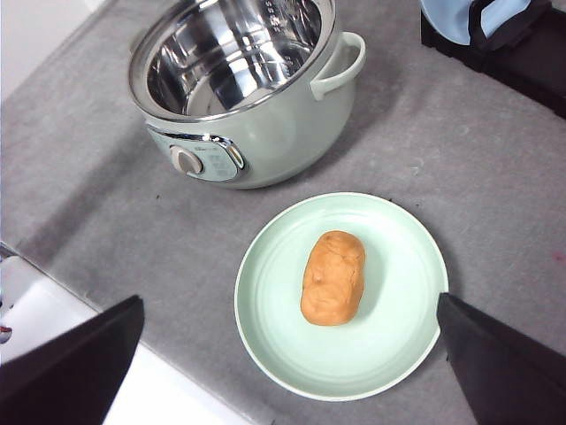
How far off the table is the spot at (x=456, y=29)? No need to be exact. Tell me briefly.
It's 41 millimeters up.
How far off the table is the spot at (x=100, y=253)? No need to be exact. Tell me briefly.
It's 0 millimeters up.
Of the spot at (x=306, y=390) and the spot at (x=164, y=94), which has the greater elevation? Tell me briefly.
The spot at (x=164, y=94) is higher.
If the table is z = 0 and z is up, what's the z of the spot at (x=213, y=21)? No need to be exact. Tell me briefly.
Its height is 111 millimeters.
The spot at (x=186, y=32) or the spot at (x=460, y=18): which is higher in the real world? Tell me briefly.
The spot at (x=186, y=32) is higher.
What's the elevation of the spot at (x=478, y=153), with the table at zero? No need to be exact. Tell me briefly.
It's 0 millimeters up.
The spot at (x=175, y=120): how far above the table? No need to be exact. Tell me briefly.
It's 132 millimeters up.
